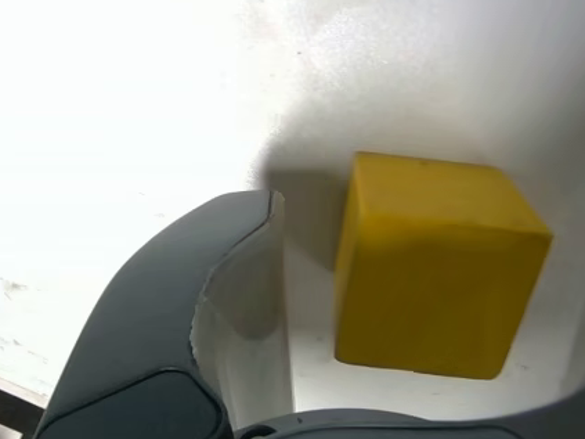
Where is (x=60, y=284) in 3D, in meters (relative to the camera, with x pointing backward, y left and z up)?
(-0.172, 0.076, -0.021)

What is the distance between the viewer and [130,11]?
0.136 meters

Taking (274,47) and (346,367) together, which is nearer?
(274,47)

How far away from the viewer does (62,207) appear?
160 millimetres

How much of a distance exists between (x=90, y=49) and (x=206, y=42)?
31mm

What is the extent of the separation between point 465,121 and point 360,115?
2.7 centimetres

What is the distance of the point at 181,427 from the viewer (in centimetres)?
6.5

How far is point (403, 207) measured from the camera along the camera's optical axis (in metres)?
0.118

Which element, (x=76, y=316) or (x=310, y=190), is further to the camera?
(x=76, y=316)

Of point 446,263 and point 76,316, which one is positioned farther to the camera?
point 76,316

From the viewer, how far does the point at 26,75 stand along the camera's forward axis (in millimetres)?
144

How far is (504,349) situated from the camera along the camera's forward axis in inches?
4.89

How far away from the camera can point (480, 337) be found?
12.3cm

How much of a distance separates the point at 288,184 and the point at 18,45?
8.0 cm

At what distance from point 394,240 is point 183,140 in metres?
0.068

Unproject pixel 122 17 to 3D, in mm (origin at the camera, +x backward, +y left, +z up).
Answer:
(-137, 43, 51)

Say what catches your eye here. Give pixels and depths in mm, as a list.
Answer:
- matte yellow cube (437, 263): 116 mm

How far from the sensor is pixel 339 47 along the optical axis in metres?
0.137
